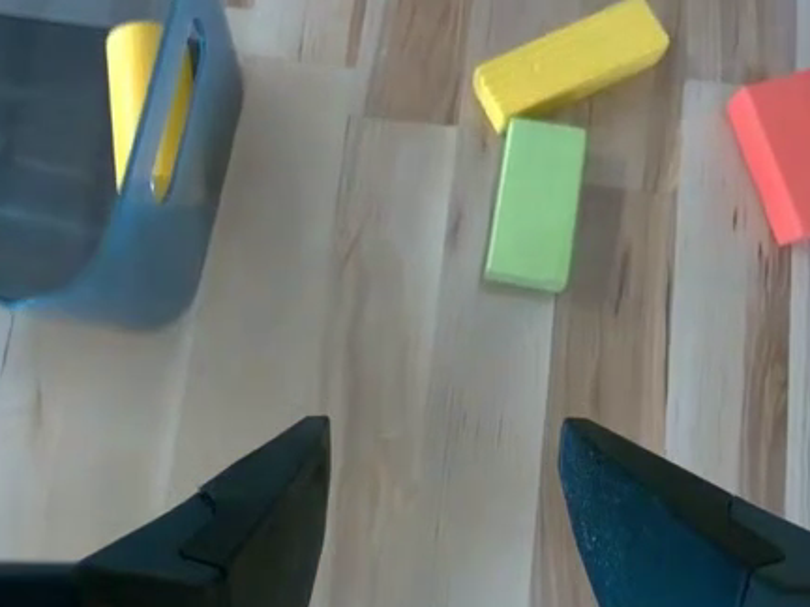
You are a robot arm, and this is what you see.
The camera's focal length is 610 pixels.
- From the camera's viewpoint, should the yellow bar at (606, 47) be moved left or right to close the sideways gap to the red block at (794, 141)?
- Right.
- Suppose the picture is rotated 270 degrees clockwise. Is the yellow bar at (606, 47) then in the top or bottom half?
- Top.
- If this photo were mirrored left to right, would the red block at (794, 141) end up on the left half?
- Yes.
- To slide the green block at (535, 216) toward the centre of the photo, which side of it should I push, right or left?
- Right.
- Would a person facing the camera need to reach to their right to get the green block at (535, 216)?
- No.
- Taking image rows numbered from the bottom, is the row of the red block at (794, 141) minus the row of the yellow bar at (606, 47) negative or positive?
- Negative.
